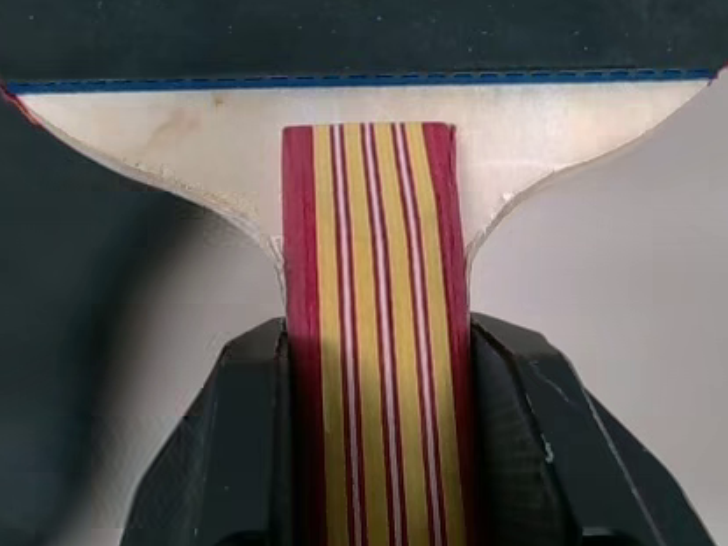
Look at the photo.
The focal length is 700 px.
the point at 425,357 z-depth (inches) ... 3.5
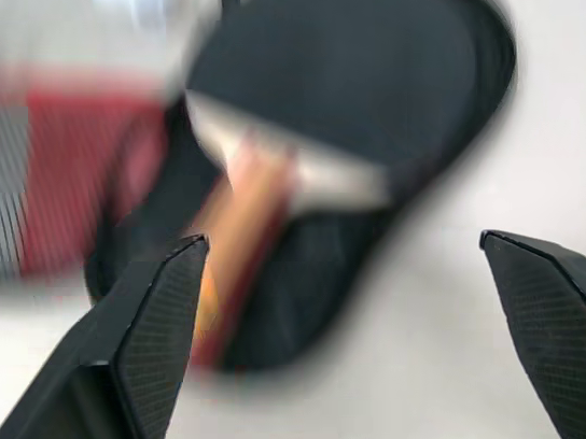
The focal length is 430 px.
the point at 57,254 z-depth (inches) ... 8.4
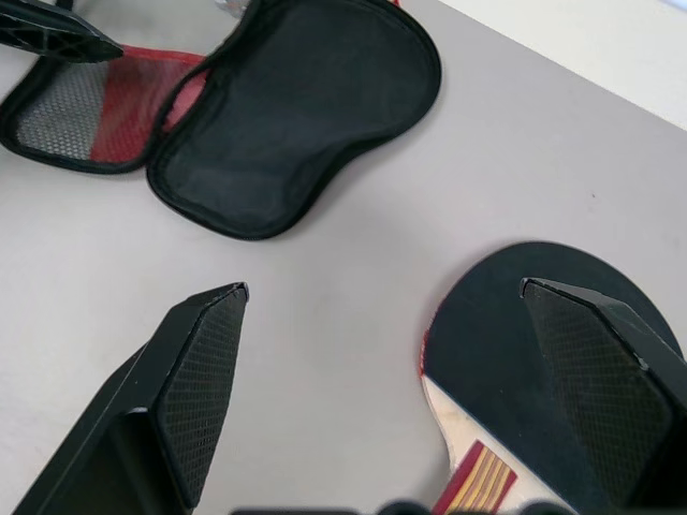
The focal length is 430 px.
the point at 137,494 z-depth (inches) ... 2.4
